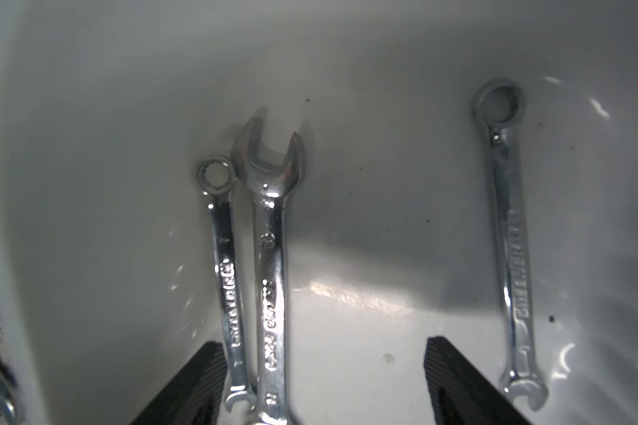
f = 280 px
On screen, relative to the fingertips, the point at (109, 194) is higher.
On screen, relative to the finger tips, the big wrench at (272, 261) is higher.
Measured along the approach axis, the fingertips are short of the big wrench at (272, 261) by 3cm.
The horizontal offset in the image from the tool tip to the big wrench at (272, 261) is 2cm left.
